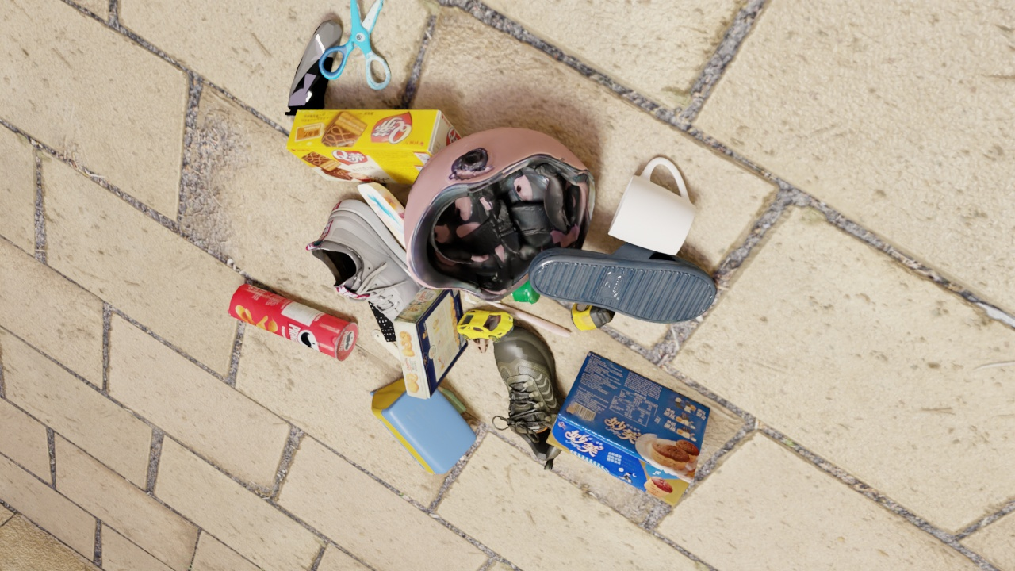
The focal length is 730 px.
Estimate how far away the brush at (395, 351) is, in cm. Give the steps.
Edges: (373, 330), (466, 410)
Real size across the view ≈ 22.0 cm
Size in pixels = √((466 - 373)² + (410 - 330)²) = 123 px
Distance from the camera = focal length × real size / size in pixels = 730 × 22.0 / 123 = 130.6 cm
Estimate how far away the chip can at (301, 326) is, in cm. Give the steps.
Edges: (231, 298), (355, 344)
Real size across the view ≈ 23.9 cm
Size in pixels = √((355 - 231)² + (344 - 298)²) = 132 px
Distance from the camera = focal length × real size / size in pixels = 730 × 23.9 / 132 = 132.2 cm
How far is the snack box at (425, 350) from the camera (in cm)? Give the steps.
Edges: (420, 290), (435, 391)
Real size across the view ≈ 16.0 cm
Size in pixels = √((435 - 420)² + (391 - 290)²) = 102 px
Distance from the camera = focal length × real size / size in pixels = 730 × 16.0 / 102 = 114.5 cm
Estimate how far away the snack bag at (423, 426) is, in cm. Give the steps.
Edges: (382, 386), (454, 464)
Real size across the view ≈ 19.2 cm
Size in pixels = √((454 - 382)² + (464 - 386)²) = 106 px
Distance from the camera = focal length × real size / size in pixels = 730 × 19.2 / 106 = 132.2 cm
